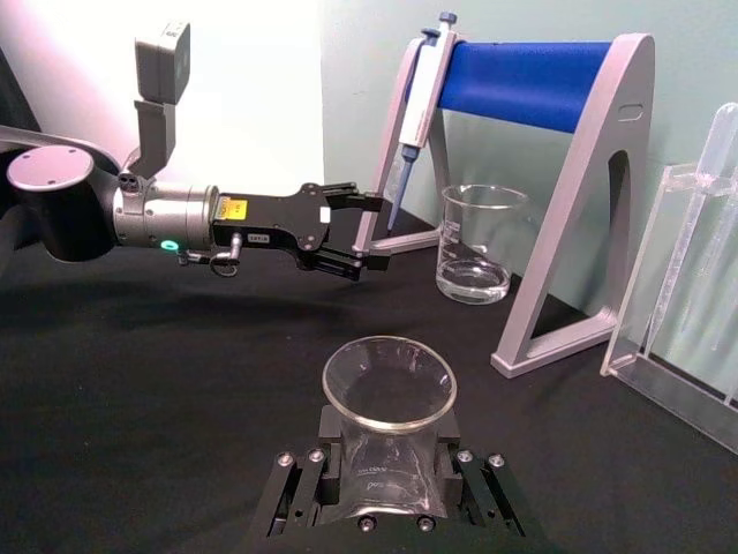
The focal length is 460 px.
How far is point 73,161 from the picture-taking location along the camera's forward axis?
34.9cm

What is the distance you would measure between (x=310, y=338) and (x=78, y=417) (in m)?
0.200

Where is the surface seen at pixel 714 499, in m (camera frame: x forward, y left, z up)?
(0.293, -0.226, -0.144)

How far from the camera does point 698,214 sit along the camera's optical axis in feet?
1.092

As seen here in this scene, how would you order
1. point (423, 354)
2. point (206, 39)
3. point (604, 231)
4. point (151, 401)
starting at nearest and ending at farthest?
point (423, 354) → point (151, 401) → point (604, 231) → point (206, 39)

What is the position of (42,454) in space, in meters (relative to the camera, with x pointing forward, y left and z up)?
(0.313, 0.225, -0.123)

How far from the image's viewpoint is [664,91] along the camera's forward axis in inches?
15.29

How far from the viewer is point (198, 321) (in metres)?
0.467

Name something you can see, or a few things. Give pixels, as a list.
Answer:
- flask (386,420)

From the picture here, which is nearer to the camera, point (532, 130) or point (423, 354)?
point (423, 354)

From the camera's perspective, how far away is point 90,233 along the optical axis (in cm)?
35.8

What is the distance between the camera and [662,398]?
0.370 m

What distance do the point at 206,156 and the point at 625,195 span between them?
2.875 feet

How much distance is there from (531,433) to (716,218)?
22.9cm

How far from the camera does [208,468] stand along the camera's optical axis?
1.004 feet

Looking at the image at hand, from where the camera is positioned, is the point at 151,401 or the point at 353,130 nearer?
the point at 151,401

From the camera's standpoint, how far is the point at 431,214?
745 millimetres

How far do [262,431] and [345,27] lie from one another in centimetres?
81.3
